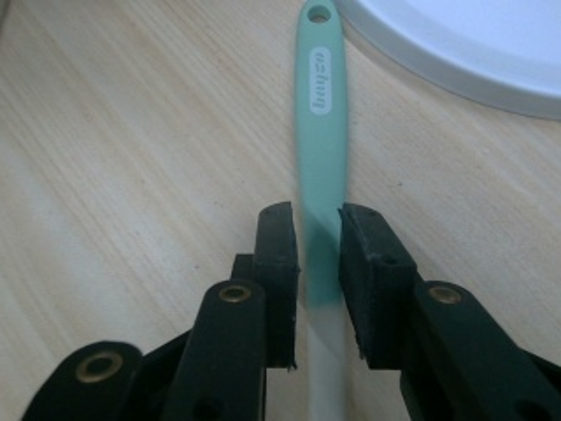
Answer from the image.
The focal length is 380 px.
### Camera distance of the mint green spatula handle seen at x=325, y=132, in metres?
0.122

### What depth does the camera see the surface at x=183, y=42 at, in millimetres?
140

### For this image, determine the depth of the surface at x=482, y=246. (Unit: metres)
0.117

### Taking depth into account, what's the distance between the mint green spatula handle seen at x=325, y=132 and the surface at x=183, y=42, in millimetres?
64

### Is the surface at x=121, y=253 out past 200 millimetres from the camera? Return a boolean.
False

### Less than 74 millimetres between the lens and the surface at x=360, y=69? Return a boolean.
False

